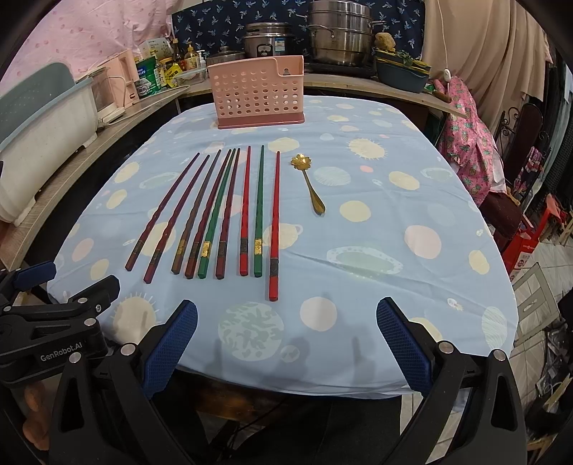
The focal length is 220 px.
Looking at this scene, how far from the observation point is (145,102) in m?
0.549

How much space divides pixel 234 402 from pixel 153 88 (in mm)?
1144

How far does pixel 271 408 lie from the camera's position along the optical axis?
0.328 meters

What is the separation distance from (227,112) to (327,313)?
42.0 centimetres

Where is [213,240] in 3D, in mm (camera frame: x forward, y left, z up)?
(225, 78, 0)

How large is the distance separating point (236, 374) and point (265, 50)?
109.1 cm

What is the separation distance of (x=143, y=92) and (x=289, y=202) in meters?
0.962

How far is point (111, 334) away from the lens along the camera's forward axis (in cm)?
15.9

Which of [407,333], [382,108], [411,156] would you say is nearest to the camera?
[407,333]

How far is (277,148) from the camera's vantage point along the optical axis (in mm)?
338

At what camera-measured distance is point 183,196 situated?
0.272 meters

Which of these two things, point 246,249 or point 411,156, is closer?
point 246,249

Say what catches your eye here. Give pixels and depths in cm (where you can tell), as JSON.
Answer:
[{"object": "red stool", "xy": [552, 215]}, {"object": "dark basin", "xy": [403, 73], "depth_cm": 56.2}, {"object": "blue dotted tablecloth", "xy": [394, 215], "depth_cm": 23.5}, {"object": "gold spoon", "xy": [317, 205], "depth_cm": 24.7}, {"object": "pink perforated utensil holder", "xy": [258, 91], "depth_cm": 35.4}]

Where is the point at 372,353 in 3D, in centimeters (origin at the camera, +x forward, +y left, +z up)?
(14.8, -6.5, -8.8)

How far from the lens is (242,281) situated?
193mm

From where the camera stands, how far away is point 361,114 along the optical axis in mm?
451

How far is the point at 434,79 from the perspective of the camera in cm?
74.9

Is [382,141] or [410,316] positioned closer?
[410,316]
